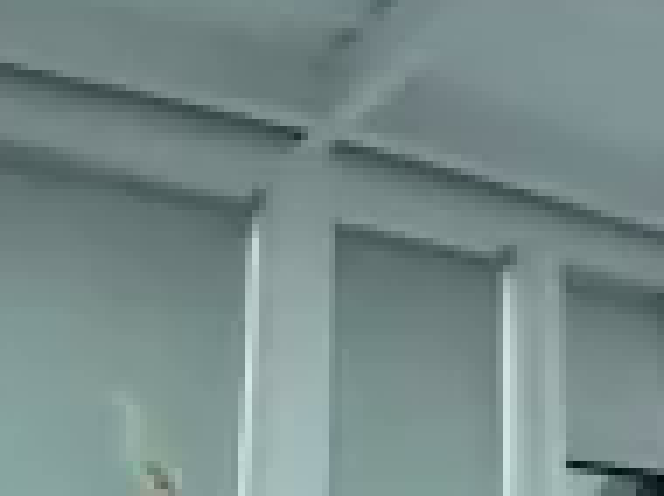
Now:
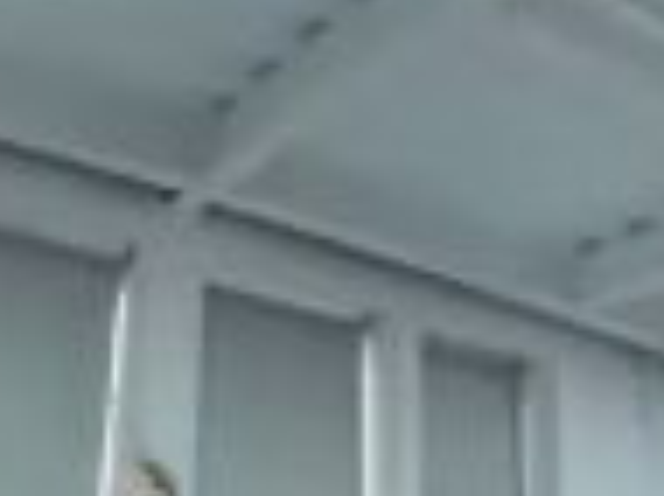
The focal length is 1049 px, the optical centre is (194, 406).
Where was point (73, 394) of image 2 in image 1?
[212, 339]
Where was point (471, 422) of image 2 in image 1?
[620, 357]
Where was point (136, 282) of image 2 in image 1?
[266, 225]
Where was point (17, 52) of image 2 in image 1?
out of view
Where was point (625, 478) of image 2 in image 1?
out of view
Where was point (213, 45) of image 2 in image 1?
out of view
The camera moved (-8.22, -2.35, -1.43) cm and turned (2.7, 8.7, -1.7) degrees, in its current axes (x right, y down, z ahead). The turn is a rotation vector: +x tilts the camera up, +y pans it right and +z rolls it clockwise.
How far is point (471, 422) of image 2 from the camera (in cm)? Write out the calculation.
Match in image 1: (620, 357)
Lens distortion: too large to triangulate
Depth by eye ≈ 414.5 cm
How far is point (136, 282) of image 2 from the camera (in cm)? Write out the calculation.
Match in image 1: (266, 225)
Lens distortion: small
Corrected for the turn = (266, 225) rotated by (-2.7, -8.7, 1.7) degrees = (111, 275)
Disparity in x = 111 − 136 = -25 px
Pixels from centre = 111 − 194 = -83 px
Depth = (focal length × move right − pixels from centre × move ahead) ÷ disparity = (1049 × (-8.22) − (-83) × (-1.43)) ÷ (-25) = (-8622.78 − 118.69) ÷ (-25) = -8741.47 ÷ (-25) = 349.7 cm
